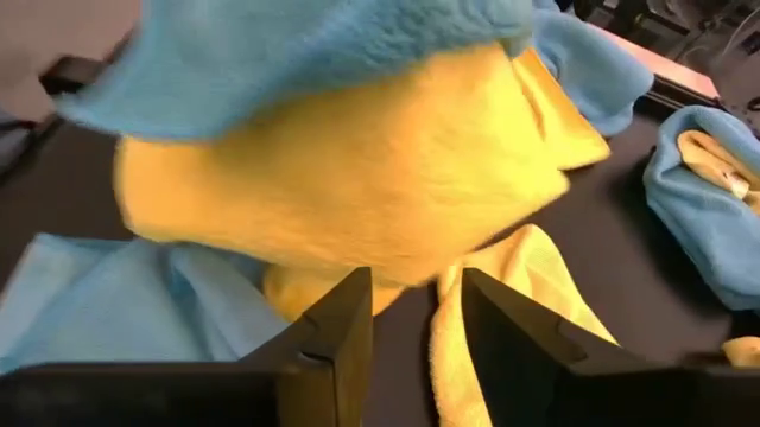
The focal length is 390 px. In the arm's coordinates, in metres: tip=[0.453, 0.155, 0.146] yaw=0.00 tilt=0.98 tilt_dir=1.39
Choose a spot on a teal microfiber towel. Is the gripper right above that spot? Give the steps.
Teal microfiber towel: pixel (708, 218)
Going straight down, the gripper lands at: (335, 381)
Offset right in the image ≈ 0.346 m
Offset up in the image ≈ 0.160 m
Image right, in the arm's axes = (cos(yaw), sin(yaw)) = (cos(0.00), sin(0.00)) = (1.000, 0.000)
Image up, in the arm's axes = (-sin(yaw), cos(yaw)) = (0.000, 1.000)
Move = offset right * image right + offset up * image up = 0.346 * (1.000, 0.000) + 0.160 * (0.000, 1.000) = (0.346, 0.160) m
Target = tip + move = (0.453, 0.155) + (0.346, 0.160) = (0.799, 0.315) m
Distance to move = sqrt(0.346^2 + 0.160^2) = 0.381 m
Lined up (within 0.02 m)? 0.381 >= 0.02, so no
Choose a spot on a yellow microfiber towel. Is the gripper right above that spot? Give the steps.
Yellow microfiber towel: pixel (520, 261)
Going straight down, the gripper lands at: (335, 381)
Offset right in the image ≈ 0.135 m
Offset up in the image ≈ 0.092 m
Image right, in the arm's axes = (cos(yaw), sin(yaw)) = (cos(0.00), sin(0.00)) = (1.000, 0.000)
Image up, in the arm's axes = (-sin(yaw), cos(yaw)) = (0.000, 1.000)
Move = offset right * image right + offset up * image up = 0.135 * (1.000, 0.000) + 0.092 * (0.000, 1.000) = (0.135, 0.092) m
Target = tip + move = (0.453, 0.155) + (0.135, 0.092) = (0.588, 0.247) m
Distance to move = sqrt(0.135^2 + 0.092^2) = 0.163 m
Lined up (within 0.02 m)? 0.163 >= 0.02, so no
